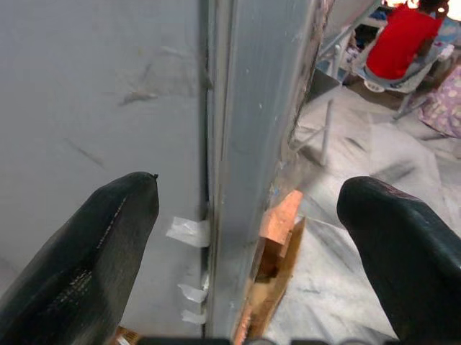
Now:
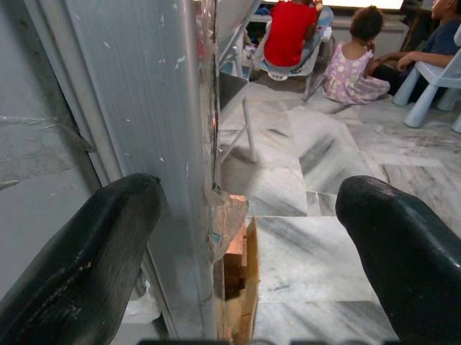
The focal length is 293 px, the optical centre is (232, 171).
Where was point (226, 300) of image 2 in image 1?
[256, 281]
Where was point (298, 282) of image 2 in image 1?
[330, 293]
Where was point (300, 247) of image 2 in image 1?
[342, 261]
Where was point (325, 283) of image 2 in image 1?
[357, 304]
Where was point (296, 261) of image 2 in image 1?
[334, 272]
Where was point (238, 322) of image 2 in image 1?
[260, 305]
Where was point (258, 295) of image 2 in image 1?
[286, 289]
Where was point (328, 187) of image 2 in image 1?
hidden
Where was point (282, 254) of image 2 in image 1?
[322, 261]
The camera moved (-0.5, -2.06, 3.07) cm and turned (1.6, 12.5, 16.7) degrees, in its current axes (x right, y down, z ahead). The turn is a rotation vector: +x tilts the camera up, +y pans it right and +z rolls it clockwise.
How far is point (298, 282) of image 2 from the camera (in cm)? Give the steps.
In image 1: (330, 293)
Lens distortion: small
Without the rotation = (330, 293) rotated by (-1.6, -12.5, -16.7) degrees = (294, 272)
Parallax in y = 272 − 282 = -10 px
Pixels from centre = 272 − 171 = 101 px
Depth = (focal length × move down − pixels from centre × move ahead) / parallax = (293 × (-2.06) − 101 × 3.07) / (-10) = (-603.58 − 310.07) / (-10) = -913.65 / (-10) = 91.4 cm
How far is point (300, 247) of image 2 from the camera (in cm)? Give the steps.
In image 1: (342, 261)
Lens distortion: small
Without the rotation = (342, 261) rotated by (-1.6, -12.5, -16.7) degrees = (296, 239)
Parallax in y = 239 − 247 = -8 px, too small to triangulate
Estimated depth ≈ 99.5 cm
